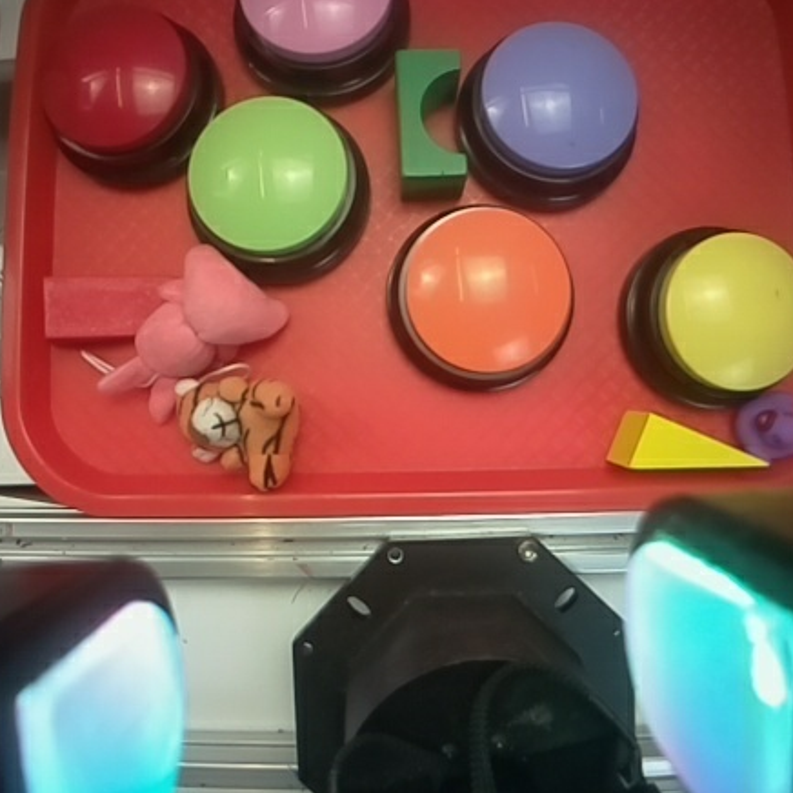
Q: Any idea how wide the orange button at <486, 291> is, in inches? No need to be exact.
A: 3
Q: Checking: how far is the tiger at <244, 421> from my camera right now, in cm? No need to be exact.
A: 26
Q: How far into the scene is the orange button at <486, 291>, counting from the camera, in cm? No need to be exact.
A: 25
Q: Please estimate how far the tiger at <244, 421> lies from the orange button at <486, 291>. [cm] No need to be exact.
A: 12
